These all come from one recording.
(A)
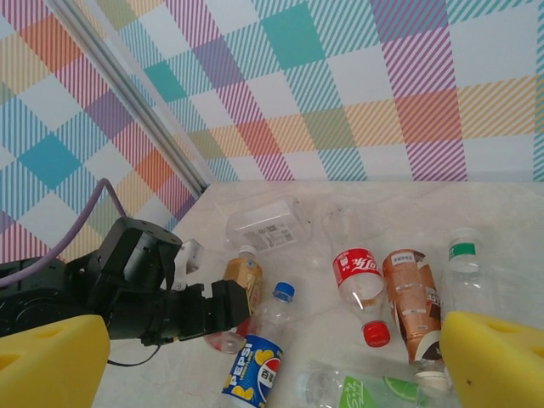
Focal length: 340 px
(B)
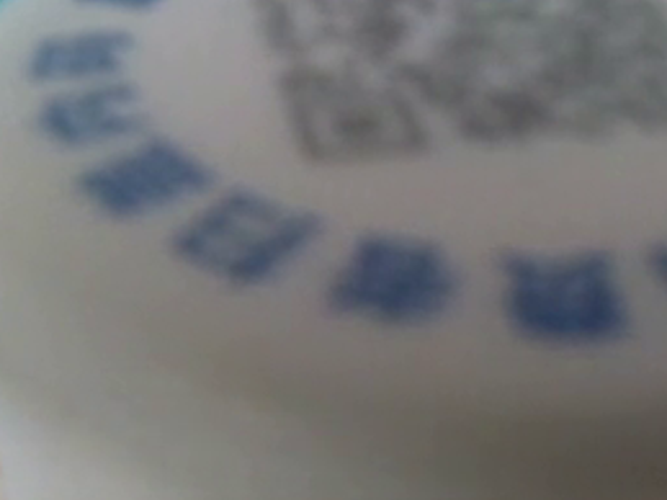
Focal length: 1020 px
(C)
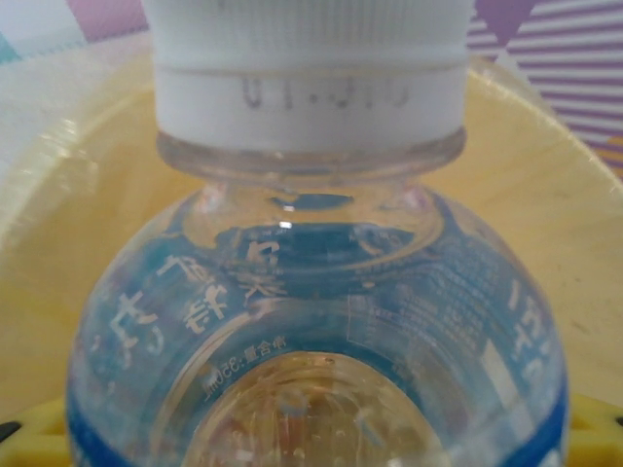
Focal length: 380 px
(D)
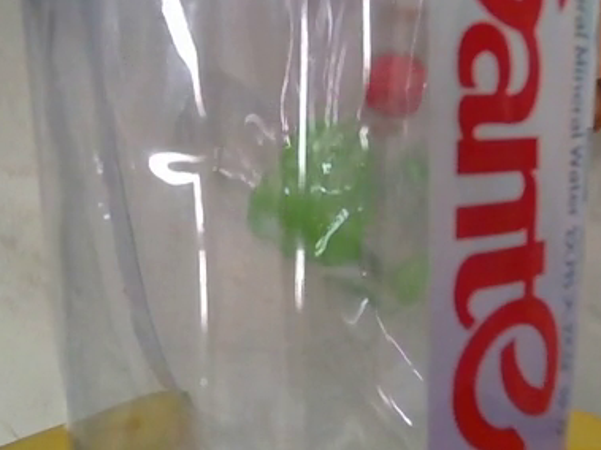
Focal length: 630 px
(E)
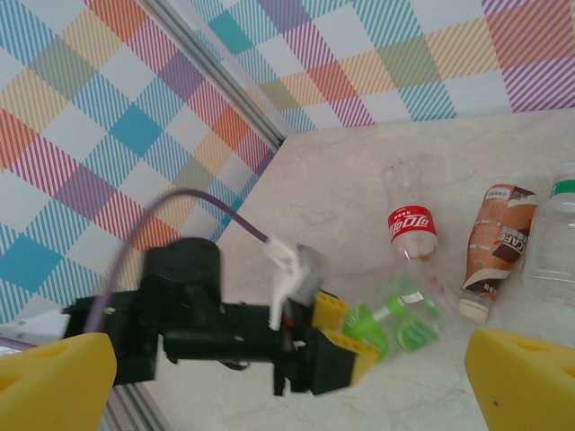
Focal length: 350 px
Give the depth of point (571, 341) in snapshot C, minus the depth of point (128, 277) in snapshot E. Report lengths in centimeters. -60.9
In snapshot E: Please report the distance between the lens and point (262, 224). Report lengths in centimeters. 79.8
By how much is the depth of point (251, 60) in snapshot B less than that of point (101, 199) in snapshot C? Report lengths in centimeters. 9.1
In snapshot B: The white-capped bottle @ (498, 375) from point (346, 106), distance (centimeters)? 2.2
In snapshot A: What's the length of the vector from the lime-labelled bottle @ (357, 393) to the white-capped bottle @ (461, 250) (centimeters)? 21.9
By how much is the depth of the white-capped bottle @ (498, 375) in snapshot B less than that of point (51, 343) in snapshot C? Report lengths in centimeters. 10.0
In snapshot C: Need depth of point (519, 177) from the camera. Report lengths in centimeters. 19.4
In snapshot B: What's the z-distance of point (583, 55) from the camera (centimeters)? 6.6
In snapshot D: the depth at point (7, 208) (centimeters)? 27.3
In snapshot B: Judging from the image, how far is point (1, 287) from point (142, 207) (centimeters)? 0.8
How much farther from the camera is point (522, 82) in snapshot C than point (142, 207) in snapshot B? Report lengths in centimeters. 19.5
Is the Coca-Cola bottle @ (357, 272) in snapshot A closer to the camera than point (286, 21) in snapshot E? yes
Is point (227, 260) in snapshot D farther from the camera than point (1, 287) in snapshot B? yes
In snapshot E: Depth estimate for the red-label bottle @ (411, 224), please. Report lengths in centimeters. 47.3
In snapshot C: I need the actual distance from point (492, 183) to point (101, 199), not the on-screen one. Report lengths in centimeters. 19.3
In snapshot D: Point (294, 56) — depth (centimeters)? 18.1
